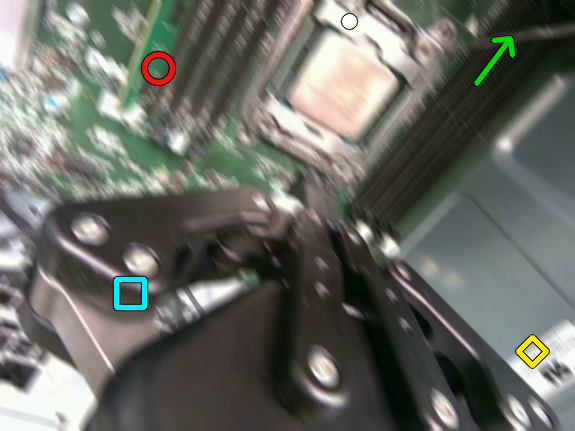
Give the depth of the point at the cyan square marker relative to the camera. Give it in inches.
About 2.5 in.
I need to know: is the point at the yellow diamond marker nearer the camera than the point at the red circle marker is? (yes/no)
Yes.
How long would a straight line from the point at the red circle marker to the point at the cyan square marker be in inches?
About 5.1 in.
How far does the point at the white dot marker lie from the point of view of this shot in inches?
About 6.2 in.
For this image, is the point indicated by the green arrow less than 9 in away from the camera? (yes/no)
Yes.
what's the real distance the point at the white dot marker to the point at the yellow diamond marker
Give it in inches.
About 6.1 in.
